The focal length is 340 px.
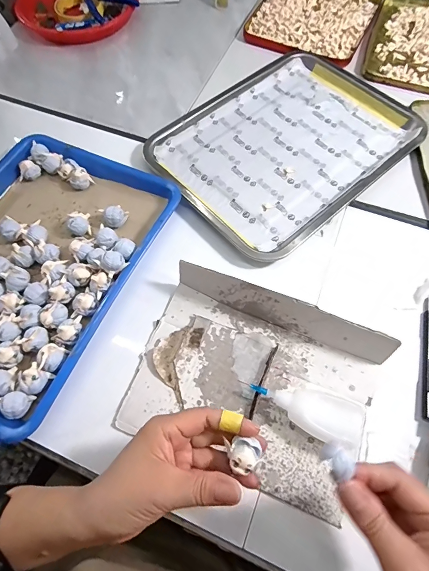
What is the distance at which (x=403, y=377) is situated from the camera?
0.350 meters

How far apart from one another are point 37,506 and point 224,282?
0.791ft

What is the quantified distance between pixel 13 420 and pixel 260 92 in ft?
1.781

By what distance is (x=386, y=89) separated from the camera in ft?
1.693

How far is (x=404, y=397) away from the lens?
345mm

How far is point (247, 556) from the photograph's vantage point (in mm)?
301

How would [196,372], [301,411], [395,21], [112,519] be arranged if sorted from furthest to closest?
[395,21] > [196,372] > [301,411] > [112,519]

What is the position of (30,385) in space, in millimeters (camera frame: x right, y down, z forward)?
(-178, 97, 326)

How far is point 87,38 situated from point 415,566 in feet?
2.578

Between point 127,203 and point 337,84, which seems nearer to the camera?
point 127,203

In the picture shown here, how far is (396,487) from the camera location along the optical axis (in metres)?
0.225

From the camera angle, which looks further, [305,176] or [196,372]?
[305,176]

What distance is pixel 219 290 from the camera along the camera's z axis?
14.33 inches

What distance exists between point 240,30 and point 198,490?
68.6 cm

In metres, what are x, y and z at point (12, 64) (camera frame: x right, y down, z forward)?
(-0.363, -0.397, 0.595)

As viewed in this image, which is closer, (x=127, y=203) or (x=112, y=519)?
(x=112, y=519)

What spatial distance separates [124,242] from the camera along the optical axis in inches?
15.30

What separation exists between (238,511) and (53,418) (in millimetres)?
197

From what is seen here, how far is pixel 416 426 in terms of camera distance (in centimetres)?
33.3

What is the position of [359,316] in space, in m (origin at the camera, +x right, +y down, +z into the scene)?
(0.164, 0.035, 0.385)

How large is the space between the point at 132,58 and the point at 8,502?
0.628 m

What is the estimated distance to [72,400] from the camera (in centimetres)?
34.3

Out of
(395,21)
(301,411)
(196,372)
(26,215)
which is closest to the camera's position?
(301,411)
